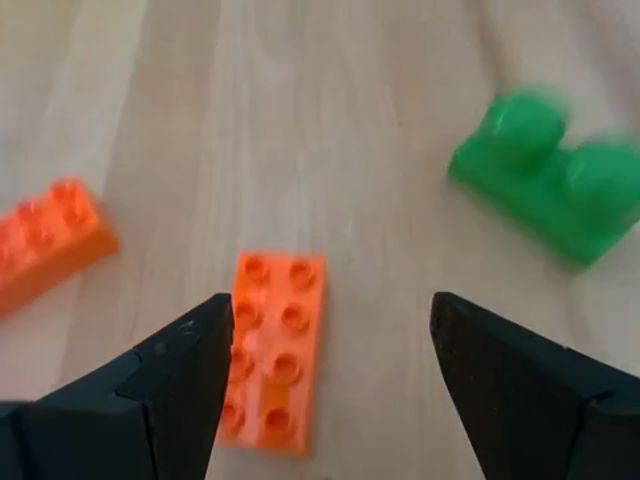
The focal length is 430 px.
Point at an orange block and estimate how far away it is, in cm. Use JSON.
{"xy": [278, 350], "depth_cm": 13.8}
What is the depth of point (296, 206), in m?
0.187
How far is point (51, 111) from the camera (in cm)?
23.7
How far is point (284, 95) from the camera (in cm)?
21.9
